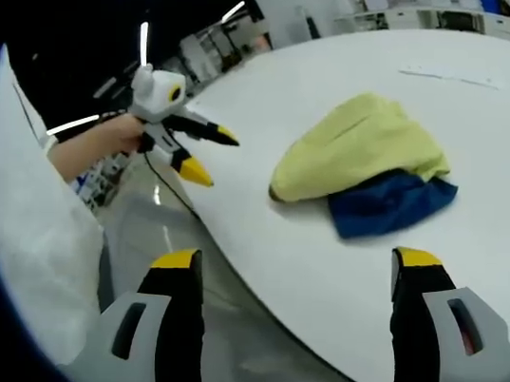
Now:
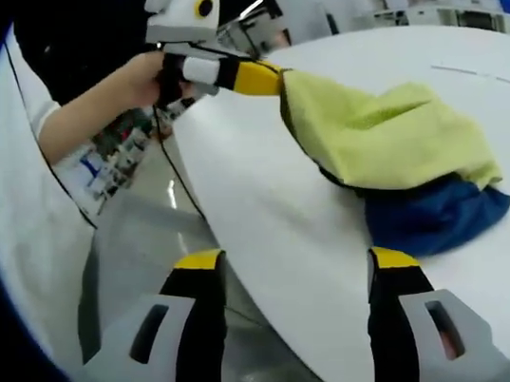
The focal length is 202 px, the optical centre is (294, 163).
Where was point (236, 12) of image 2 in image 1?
[219, 15]
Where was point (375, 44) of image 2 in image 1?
[350, 50]
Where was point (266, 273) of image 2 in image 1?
[251, 255]
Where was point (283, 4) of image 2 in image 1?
[264, 7]
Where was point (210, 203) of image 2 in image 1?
[200, 203]
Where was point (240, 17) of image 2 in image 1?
[222, 20]
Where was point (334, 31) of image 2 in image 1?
[314, 34]
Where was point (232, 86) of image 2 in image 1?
moved
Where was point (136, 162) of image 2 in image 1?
[121, 168]
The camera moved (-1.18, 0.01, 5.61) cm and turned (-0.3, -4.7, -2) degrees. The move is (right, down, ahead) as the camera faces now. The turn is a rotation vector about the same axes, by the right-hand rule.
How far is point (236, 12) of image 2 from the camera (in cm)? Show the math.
Same point in image 1: (219, 15)
Lens distortion: too large to triangulate
Estimated depth ≈ 396.1 cm
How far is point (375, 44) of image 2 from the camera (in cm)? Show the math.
Same point in image 1: (350, 50)
Lens distortion: too large to triangulate
Estimated depth ≈ 66.7 cm
